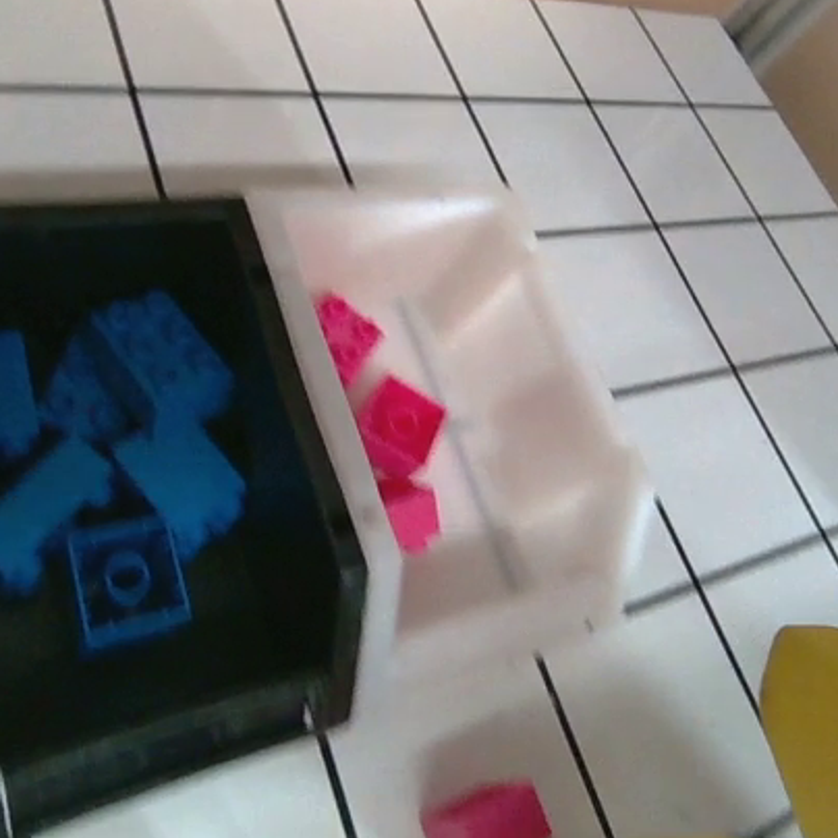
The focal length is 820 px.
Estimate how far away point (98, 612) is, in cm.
24.8
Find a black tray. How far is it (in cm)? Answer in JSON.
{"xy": [312, 529], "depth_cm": 25.3}
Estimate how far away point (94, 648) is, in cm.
24.5
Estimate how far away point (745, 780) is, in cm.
34.7
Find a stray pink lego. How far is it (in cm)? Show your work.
Location: (486, 826)
Edge pixels: (424, 820), (546, 820)
Apparent size = 546 - 424 = 122 px
Real size: about 4.2 cm
Distance from the camera = focal length * real size / apparent size = 820 * 4.2 / 122 = 28.2 cm
